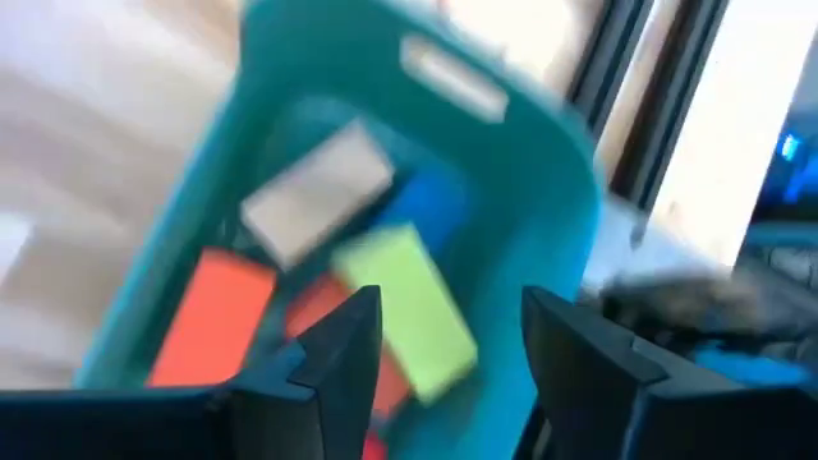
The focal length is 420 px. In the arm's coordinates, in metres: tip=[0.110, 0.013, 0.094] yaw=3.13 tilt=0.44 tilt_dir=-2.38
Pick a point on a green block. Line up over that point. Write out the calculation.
Green block: pixel (387, 261)
Spot straight below the gripper: (386, 265)
Gap right in the image ≈ 0.000 m
Gap up in the image ≈ 0.001 m
Image right, in the arm's axes = (cos(yaw), sin(yaw)) = (cos(3.13), sin(3.13)) = (-1.000, 0.012)
Image up, in the arm's axes = (-sin(yaw), cos(yaw)) = (-0.012, -1.000)
Move = gap right · image right + gap up · image up = 0.000 · (-1.000, 0.012) + 0.001 · (-0.012, -1.000) = (0.000, -0.001) m
New position = tip + move = (0.110, 0.013) + (0.000, -0.001) = (0.110, 0.012) m
Distance to move = √(0.000² + (-0.001)²) = 0.001 m
Lined up to begin with (within 0.02 m)? 0.001 < 0.02, so yes
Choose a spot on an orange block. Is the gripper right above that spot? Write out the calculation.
Orange block: pixel (231, 285)
Spot straight below the gripper: (386, 265)
Gap right in the image ≈ -0.062 m
Gap up in the image ≈ -0.006 m
Image right, in the arm's axes = (cos(yaw), sin(yaw)) = (cos(3.13), sin(3.13)) = (-1.000, 0.012)
Image up, in the arm's axes = (-sin(yaw), cos(yaw)) = (-0.012, -1.000)
Move = gap right · image right + gap up · image up = -0.062 · (-1.000, 0.012) + (-0.006) · (-0.012, -1.000) = (0.062, 0.005) m
New position = tip + move = (0.110, 0.013) + (0.062, 0.005) = (0.172, 0.018) m
Distance to move = √(0.062² + 0.005²) = 0.062 m
Lined up (within 0.02 m)? 0.062 ≥ 0.02, so no
